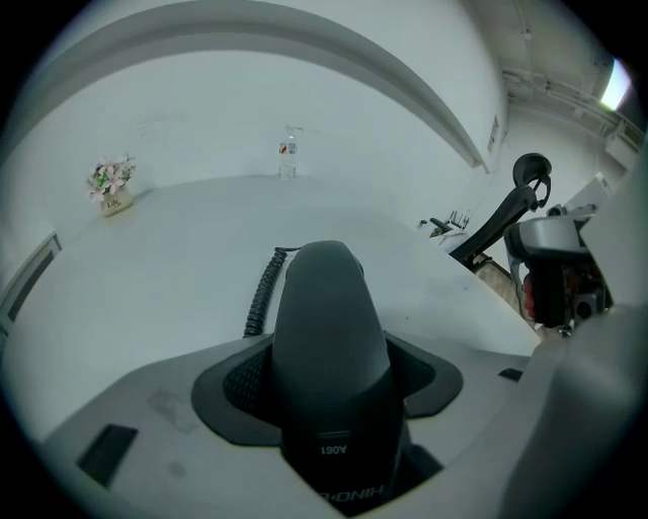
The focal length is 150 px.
Operator: I need to know which of point (320, 163) and point (242, 136) is farther from the camera.
Robot: Point (320, 163), I'd say.
Operator: Depth reading at point (424, 181) (inches)?
Robot: Approximately 47.0 inches.
Operator: Point (423, 157) to point (320, 163), how far (inches)?
Robot: roughly 37.8 inches
Operator: How far is point (323, 158) to point (225, 258) (inches)?
Robot: Approximately 30.0 inches.
Operator: Looking from the camera, how much further away is point (423, 157) than point (225, 258) (inches)?
Robot: 33.1 inches farther.
Operator: Say the depth of point (371, 129). Give it in inches.
Robot: Around 27.8 inches.
Operator: what is distance of point (323, 158) to the camera
Give it in inches.
Robot: It's about 28.1 inches away.
